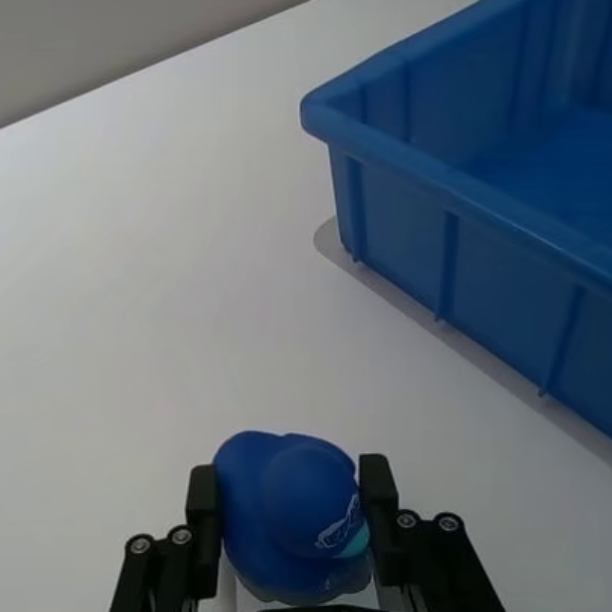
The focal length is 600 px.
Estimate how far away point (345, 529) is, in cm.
15.5
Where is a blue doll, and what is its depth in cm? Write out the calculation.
Pixel: (284, 508)
Edges: (224, 525), (362, 507)
Size in the image = sqrt((362 - 224)**2 + (525 - 507)**2) = 139 px
Real size ~ 3.8 cm
Distance = focal length * real size / size in the image = 600 * 3.8 / 139 = 16.4 cm
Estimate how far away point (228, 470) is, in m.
0.171
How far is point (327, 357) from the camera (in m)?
0.224
